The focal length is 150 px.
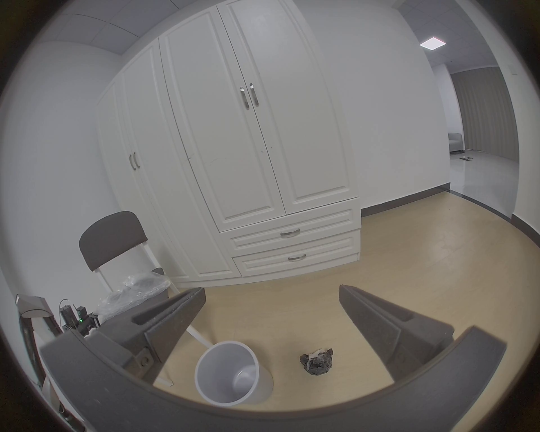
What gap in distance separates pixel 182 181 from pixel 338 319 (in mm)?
1065

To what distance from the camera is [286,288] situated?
861 millimetres

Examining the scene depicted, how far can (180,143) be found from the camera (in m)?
0.637

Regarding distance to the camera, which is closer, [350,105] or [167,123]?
[167,123]

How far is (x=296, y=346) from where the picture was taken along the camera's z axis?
513mm

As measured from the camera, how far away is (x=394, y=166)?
42.45 inches

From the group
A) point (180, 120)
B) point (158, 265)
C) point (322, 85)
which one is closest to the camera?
point (322, 85)

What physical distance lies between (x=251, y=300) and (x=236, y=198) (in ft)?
2.082

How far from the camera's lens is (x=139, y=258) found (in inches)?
40.81

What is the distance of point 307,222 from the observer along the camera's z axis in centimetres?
75.5

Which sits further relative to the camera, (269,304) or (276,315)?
(269,304)

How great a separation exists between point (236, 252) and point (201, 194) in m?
0.398

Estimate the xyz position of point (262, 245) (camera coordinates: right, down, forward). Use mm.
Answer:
(-47, 171, 835)

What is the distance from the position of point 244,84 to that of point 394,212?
5.214ft

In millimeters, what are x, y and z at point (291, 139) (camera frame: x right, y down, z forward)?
(95, -346, 612)

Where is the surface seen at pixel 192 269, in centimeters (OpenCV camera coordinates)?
(-58.5, 39.6, 97.6)

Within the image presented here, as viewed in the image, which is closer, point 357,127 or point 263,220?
point 263,220

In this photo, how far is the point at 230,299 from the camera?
891 millimetres

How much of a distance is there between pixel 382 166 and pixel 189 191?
1552 millimetres

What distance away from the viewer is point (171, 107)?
1.832ft

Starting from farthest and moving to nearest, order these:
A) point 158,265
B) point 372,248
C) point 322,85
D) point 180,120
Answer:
point 372,248, point 158,265, point 180,120, point 322,85

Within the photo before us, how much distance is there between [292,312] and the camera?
0.688 m

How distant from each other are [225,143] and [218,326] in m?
0.998
